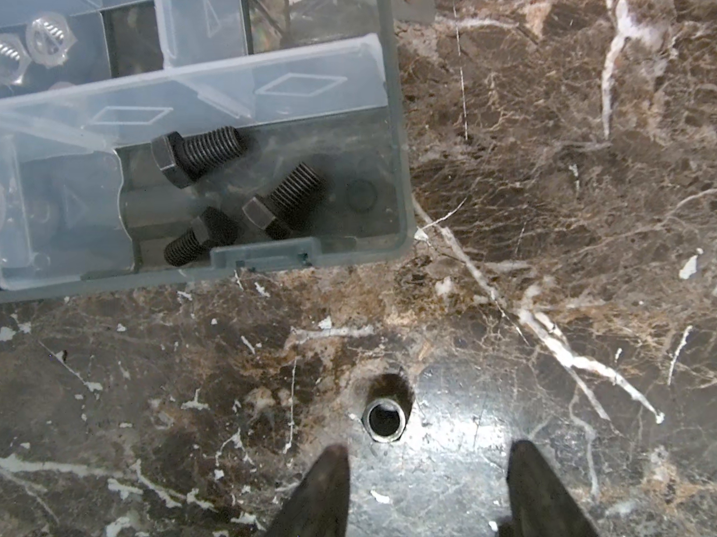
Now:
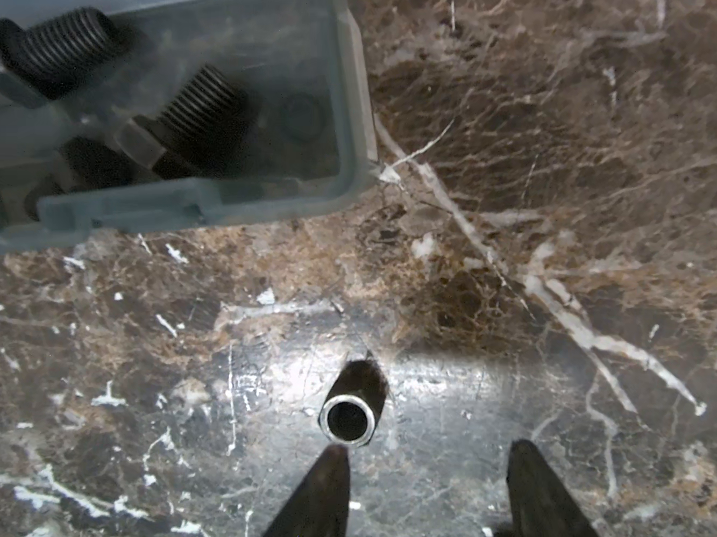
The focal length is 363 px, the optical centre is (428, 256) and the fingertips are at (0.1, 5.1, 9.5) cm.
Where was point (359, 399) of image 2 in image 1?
[395, 402]
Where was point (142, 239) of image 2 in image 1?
[238, 278]
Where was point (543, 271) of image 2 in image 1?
[532, 306]
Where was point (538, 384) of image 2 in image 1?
[531, 395]
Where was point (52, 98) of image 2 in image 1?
[194, 181]
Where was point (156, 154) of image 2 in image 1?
[269, 220]
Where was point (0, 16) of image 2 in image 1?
[173, 131]
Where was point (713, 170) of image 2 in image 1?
[651, 234]
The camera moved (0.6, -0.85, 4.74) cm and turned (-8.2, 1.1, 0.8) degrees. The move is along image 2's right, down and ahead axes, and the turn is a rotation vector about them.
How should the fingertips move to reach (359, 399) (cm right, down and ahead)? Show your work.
In image 1: (395, 402)
Lens distortion: small
With the camera's turn undone = (395, 402) rotated by (8.2, -1.1, -0.8) degrees = (391, 345)
Disparity in y = 345 − 399 = -54 px
Pixels from centre = 345 − 256 = 89 px
Depth = (focal length × move down − pixels from centre × move ahead) / disparity = (363 × (-0.85) − 89 × 4.74) / (-54) = (-308.55 − 421.86) / (-54) = -730.41 / (-54) = 13.5 cm
Right of the camera ≈ -2.5 cm
Down from the camera ≈ 4.9 cm
Offset = (right, down, depth) − fingertips = (-2.5, 4.9, 13.5) − (0.1, 5.1, 9.5) = (-2.6, -0.2, 4.0) cm
Is that point where the fingertips would close? no
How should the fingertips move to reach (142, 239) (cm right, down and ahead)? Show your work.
In image 1: (238, 278)
Lens distortion: small
With the camera's turn undone = (238, 278) rotated by (8.2, -1.1, -0.8) degrees = (229, 229)
Disparity in x = 229 − 142 = 87 px
Pixels from centre = 229 − 428 = -199 px
Depth = (focal length × move right − pixels from centre × move ahead) / disparity = (363 × 0.6 − (-199) × 4.74) / 87 = (217.8 − (-943.26)) / 87 = 1161.06 / 87 = 13.3 cm
Right of the camera = (x − centre x) × depth / focal length = (142 − 428) × 13.3 / 363 = -10.5 cm
Down from the camera = (y − centre y) × depth / focal length = (239 − 256) × 13.3 / 363 = -0.6 cm
Offset = (right, down, depth) − fingertips = (-10.5, -0.6, 13.3) − (0.1, 5.1, 9.5) = (-10.6, -5.7, 3.8) cm
Is that point where the fingertips would close? no
